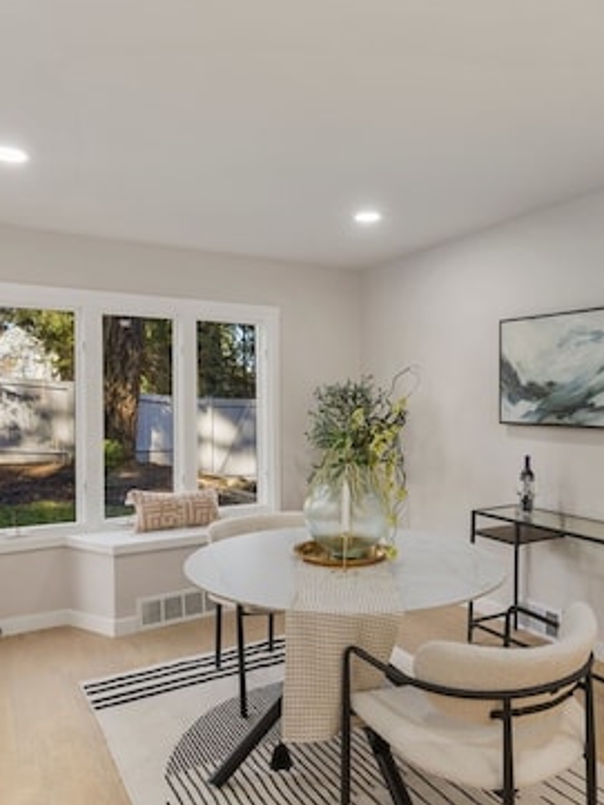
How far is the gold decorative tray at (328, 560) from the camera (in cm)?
238.1
